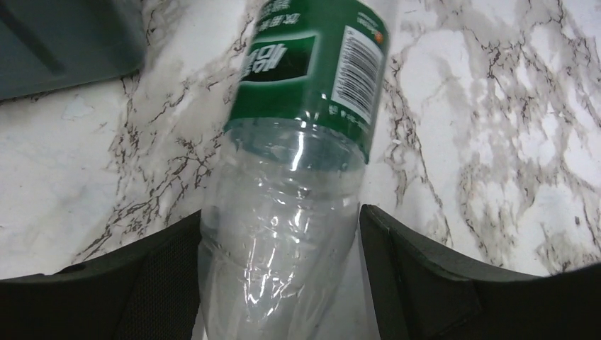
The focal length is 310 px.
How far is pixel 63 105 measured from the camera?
0.169 m

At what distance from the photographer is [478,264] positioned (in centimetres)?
7.9

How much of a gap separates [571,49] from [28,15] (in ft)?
1.054

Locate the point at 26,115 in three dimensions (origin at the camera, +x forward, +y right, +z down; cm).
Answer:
(16.5, -15.0, -3.2)

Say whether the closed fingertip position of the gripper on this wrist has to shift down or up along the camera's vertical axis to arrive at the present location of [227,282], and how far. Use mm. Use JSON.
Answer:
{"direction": "down", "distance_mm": 21}

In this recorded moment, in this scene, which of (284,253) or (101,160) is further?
(101,160)

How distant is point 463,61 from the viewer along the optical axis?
0.207 meters

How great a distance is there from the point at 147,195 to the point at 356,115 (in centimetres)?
11.1

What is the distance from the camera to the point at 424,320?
0.080m

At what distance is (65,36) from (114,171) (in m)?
0.065

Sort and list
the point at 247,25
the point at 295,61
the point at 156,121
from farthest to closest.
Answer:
the point at 247,25 → the point at 156,121 → the point at 295,61

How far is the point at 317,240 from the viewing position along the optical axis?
11.7 cm

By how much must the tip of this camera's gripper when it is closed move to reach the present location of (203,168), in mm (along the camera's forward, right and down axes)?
(14, -45, -21)

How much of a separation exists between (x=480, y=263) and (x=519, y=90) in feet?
0.574

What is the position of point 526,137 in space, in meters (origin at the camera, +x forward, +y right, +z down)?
(0.189, 0.139, -0.023)

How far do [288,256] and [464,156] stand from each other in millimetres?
128

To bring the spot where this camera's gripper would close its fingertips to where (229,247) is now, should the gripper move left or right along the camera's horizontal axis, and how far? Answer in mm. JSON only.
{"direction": "left", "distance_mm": 19}

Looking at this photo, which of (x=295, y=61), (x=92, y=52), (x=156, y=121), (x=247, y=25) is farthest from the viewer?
(x=247, y=25)

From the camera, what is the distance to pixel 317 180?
113 millimetres

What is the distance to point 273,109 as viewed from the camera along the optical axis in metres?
0.107

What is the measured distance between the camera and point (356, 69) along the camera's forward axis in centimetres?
11.6

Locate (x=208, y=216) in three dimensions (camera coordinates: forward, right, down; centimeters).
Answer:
(12.0, -3.7, 1.7)

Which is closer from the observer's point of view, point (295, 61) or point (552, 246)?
point (295, 61)

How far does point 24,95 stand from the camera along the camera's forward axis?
0.523 feet

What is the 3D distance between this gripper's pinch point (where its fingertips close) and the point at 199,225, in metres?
0.043

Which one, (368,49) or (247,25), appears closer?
(368,49)

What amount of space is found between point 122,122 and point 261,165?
10.6 cm
